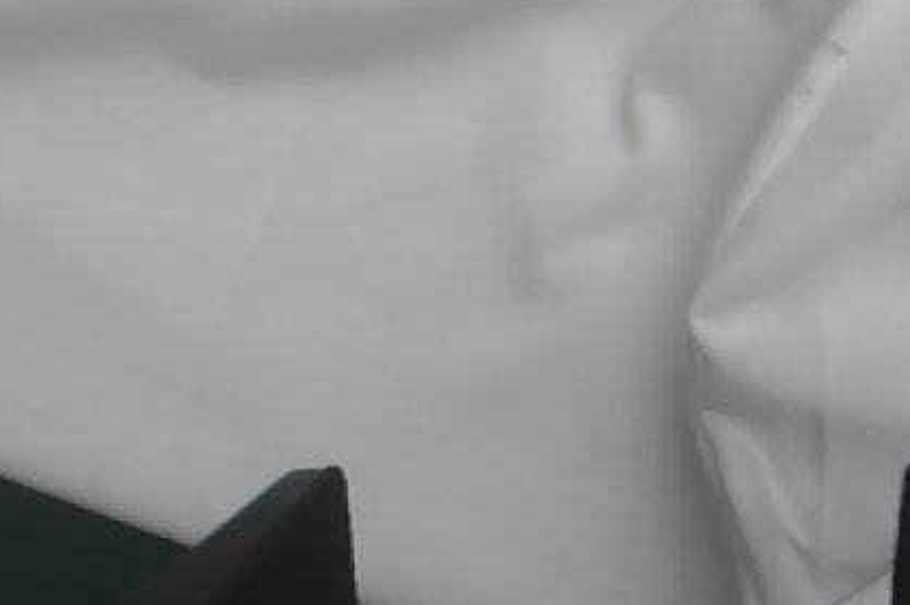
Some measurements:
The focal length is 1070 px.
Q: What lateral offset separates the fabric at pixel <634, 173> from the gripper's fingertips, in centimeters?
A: right: 0.4 centimeters
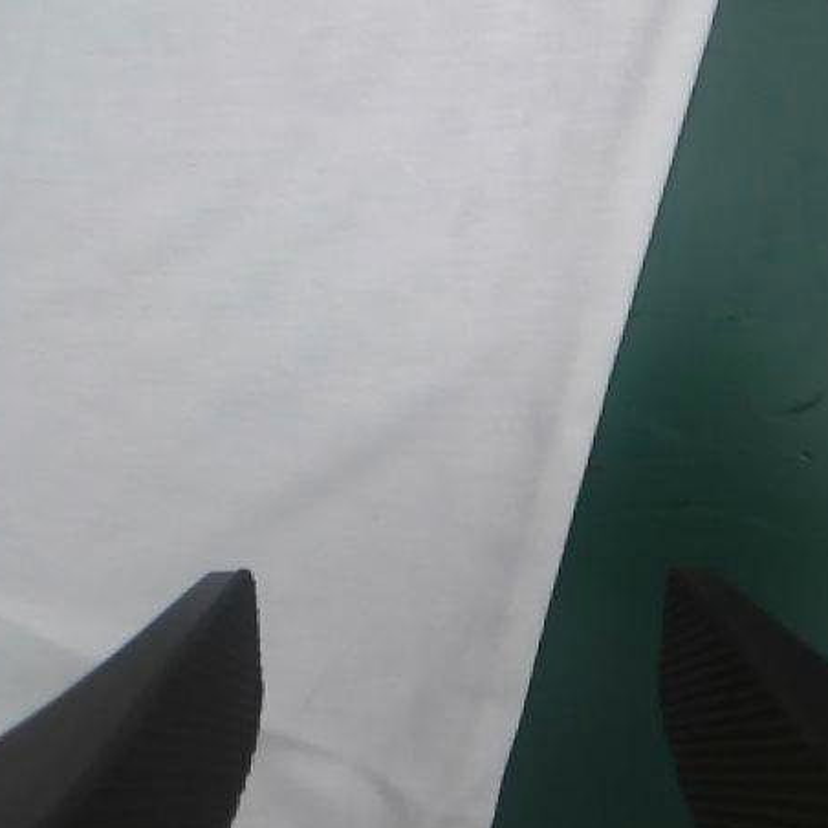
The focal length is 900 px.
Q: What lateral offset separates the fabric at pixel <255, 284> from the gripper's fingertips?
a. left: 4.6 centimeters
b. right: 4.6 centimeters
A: a
